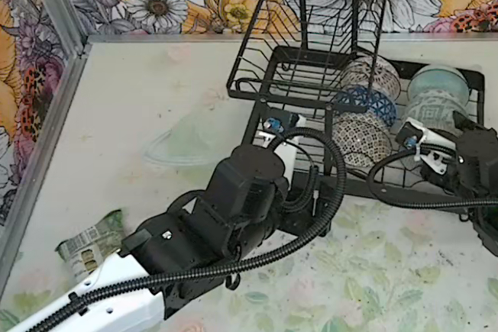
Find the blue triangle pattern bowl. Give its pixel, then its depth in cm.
(379, 106), 107.1 cm
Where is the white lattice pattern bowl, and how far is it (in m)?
(377, 75), 1.118 m
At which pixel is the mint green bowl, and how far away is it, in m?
(438, 79), 1.070 m
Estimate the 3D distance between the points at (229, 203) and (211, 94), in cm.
62.1
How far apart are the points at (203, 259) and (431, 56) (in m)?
0.793
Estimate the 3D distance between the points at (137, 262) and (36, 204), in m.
0.572
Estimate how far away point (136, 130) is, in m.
1.094
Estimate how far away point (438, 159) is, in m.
0.831
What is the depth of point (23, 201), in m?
1.045
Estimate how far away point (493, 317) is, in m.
0.867
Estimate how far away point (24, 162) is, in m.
1.078
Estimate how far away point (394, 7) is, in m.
1.225
